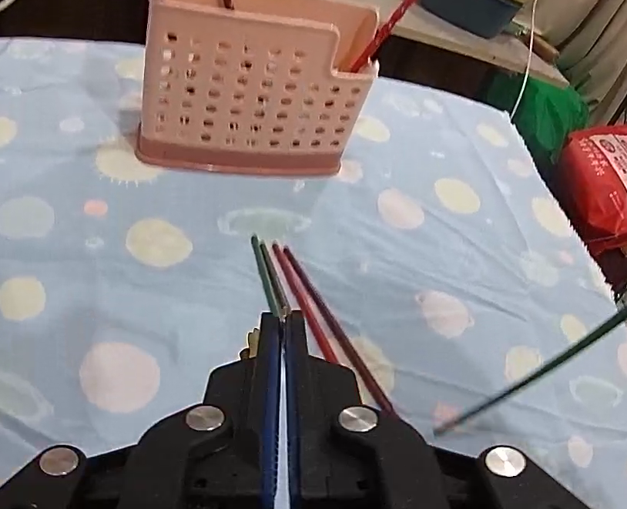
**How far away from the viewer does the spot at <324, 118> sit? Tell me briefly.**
Close to 383 millimeters.

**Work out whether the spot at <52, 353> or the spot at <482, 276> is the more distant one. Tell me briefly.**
The spot at <482, 276> is farther.

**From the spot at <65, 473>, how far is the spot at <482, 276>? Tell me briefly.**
389 millimeters

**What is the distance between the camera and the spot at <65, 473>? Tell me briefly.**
The depth is 63 millimeters.

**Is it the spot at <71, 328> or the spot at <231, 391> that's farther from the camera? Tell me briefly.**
That would be the spot at <71, 328>.

